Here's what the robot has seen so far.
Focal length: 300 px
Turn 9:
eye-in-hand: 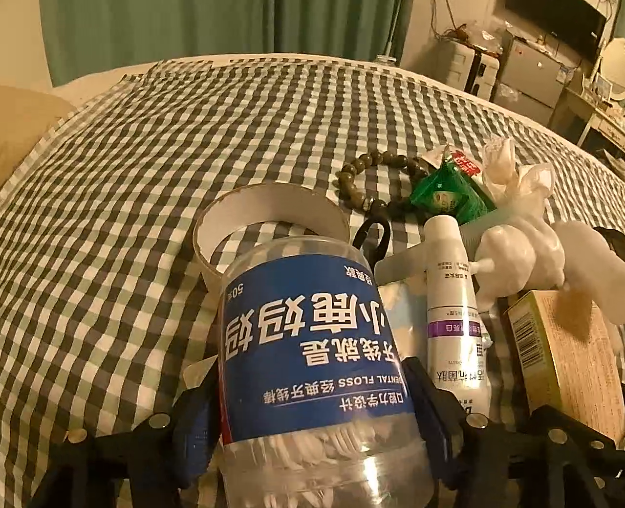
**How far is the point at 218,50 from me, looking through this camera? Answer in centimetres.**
120 cm

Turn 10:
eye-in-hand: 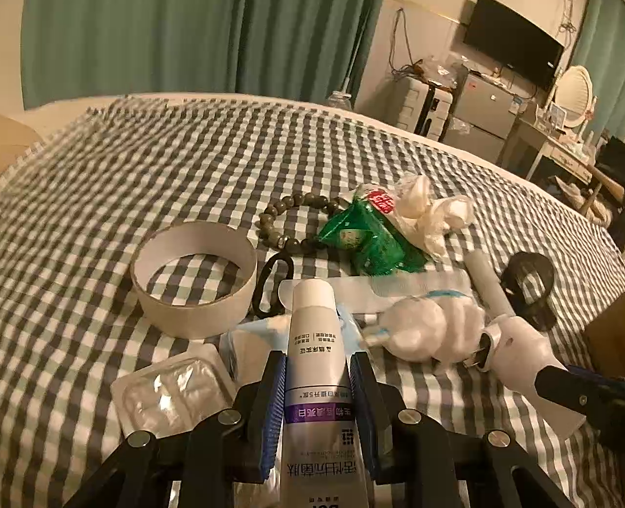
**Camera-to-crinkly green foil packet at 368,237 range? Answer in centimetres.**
22 cm

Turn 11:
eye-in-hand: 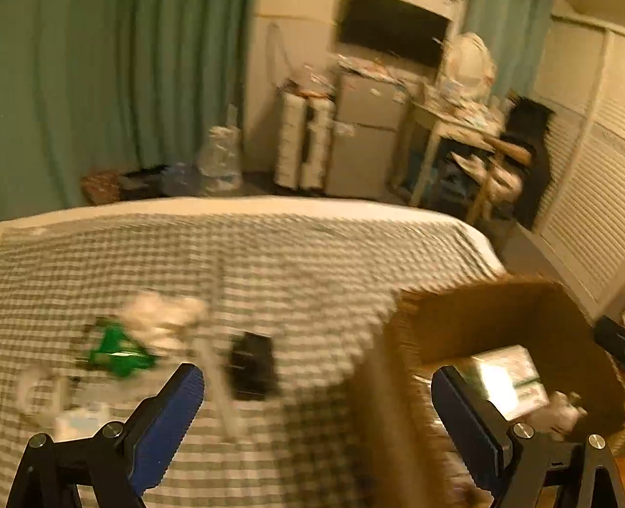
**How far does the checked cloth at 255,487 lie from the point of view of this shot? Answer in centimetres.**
22 cm

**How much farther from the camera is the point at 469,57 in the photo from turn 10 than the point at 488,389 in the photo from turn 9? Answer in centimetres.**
133 cm

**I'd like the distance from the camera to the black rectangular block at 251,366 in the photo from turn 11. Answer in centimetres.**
30 cm

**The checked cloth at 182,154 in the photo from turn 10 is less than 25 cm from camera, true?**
no

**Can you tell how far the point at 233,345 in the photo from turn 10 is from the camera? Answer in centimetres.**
15 cm

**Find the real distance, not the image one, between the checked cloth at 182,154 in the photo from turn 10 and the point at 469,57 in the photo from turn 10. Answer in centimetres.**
200 cm

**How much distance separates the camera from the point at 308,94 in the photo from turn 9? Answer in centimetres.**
31 cm

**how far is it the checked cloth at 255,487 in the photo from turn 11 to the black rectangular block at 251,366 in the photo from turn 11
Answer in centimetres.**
13 cm

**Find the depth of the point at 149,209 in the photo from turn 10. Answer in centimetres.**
24 cm

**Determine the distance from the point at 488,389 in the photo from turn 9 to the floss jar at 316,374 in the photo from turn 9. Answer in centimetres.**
10 cm

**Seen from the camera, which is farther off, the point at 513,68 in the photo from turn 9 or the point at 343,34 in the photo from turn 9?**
the point at 343,34 in the photo from turn 9

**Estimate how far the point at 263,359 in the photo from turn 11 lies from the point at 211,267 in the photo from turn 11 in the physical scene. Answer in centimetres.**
19 cm

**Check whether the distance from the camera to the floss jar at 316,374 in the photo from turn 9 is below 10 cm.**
yes

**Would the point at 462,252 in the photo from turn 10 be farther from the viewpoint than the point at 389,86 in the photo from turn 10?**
no

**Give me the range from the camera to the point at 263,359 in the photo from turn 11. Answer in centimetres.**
31 cm

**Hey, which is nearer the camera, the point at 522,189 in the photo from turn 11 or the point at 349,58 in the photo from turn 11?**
the point at 522,189 in the photo from turn 11

